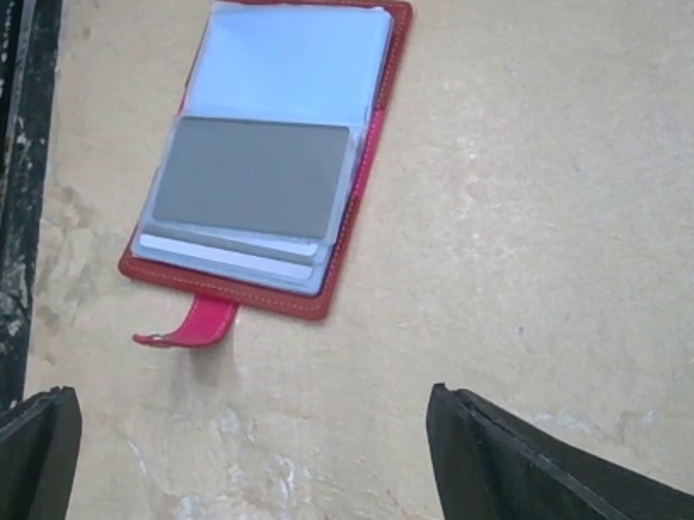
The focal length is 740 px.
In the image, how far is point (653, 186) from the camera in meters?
0.303

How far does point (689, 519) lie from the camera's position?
0.081 m

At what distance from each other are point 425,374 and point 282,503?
0.249ft

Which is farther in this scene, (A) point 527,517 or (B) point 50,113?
(B) point 50,113

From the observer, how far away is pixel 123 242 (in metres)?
0.350

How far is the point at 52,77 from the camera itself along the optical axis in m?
0.399

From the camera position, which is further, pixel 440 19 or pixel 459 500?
pixel 440 19

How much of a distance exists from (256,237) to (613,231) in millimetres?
144

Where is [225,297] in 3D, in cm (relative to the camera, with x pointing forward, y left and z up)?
(32.2, 5.4, -1.6)

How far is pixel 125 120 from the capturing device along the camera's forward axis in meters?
0.376

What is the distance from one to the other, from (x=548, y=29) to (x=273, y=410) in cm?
20.5

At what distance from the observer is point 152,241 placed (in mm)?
335

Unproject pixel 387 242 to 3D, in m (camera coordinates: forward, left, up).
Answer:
(0.319, -0.016, 0.007)

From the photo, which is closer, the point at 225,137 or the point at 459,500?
the point at 459,500

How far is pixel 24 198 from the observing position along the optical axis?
0.375 m

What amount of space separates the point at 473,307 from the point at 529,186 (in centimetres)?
5.6

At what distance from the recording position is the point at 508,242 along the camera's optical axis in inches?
12.11
